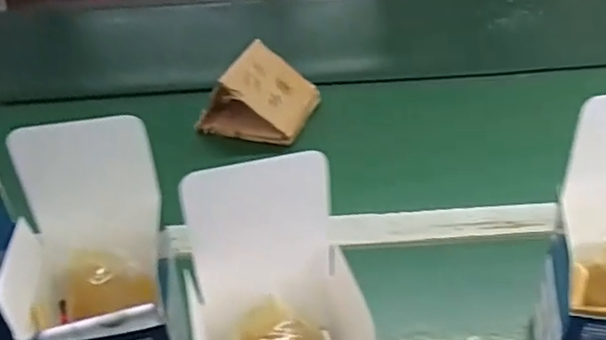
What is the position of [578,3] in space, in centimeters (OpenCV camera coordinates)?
(42.3, -25.6, 94.2)

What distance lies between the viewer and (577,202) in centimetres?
39.3

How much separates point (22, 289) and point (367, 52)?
0.844m

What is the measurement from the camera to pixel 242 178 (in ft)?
1.094

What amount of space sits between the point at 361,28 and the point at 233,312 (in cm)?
80.2

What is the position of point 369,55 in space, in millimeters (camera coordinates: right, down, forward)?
(120, -208, 1111)

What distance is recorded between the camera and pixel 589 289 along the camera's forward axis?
0.371 metres

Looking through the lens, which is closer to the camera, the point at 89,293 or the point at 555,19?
the point at 89,293

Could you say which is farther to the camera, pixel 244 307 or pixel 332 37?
pixel 332 37

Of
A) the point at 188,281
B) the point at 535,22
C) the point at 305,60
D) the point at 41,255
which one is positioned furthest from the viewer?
the point at 305,60

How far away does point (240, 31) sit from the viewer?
92.8 centimetres

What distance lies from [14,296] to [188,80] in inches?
20.60

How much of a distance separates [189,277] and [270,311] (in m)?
0.051

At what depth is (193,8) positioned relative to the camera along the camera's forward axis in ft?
3.057

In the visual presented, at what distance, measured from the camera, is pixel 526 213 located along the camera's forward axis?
0.552 metres

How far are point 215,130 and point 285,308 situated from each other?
0.366 metres

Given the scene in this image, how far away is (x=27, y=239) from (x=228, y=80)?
30.4 centimetres

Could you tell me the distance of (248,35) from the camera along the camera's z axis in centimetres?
94.8

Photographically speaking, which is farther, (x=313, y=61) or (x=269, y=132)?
(x=313, y=61)

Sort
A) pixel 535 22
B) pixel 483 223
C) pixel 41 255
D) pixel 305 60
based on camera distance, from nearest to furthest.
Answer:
pixel 41 255
pixel 483 223
pixel 535 22
pixel 305 60

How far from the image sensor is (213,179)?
1.076 ft

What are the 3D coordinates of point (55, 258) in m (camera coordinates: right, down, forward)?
(-0.170, 0.061, 0.420)

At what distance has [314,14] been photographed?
3.395 ft
